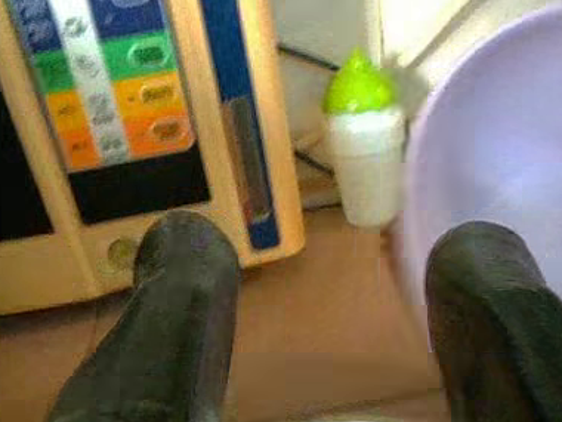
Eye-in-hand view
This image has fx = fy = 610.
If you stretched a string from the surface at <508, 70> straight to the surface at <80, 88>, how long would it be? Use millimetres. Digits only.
211

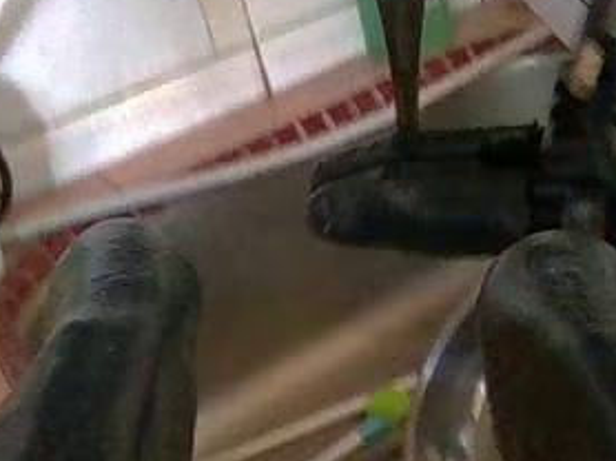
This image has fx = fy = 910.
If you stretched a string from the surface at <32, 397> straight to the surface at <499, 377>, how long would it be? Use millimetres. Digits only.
52

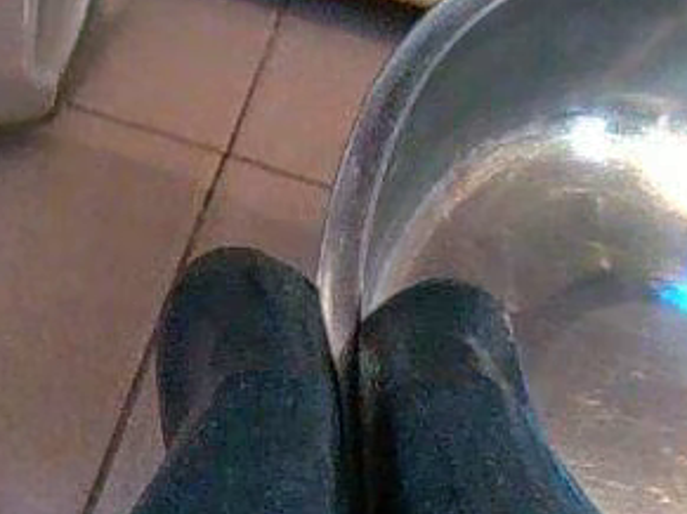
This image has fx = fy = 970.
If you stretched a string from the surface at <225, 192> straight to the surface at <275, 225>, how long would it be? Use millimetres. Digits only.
17

